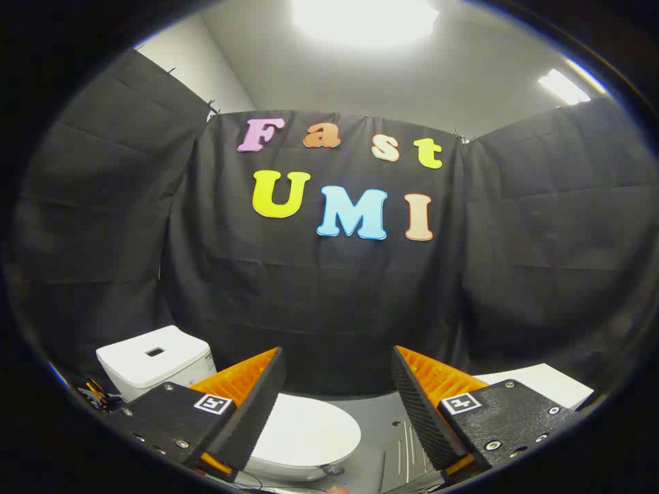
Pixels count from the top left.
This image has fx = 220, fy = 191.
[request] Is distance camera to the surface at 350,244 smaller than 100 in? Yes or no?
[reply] Yes
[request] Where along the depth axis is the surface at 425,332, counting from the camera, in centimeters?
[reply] 111.5 cm
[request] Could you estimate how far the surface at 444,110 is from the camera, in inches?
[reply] 56.6 in
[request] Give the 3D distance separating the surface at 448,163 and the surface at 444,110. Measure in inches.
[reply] 35.6 in
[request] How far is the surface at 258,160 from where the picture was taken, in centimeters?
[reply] 121.0 cm
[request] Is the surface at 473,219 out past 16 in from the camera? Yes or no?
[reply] Yes
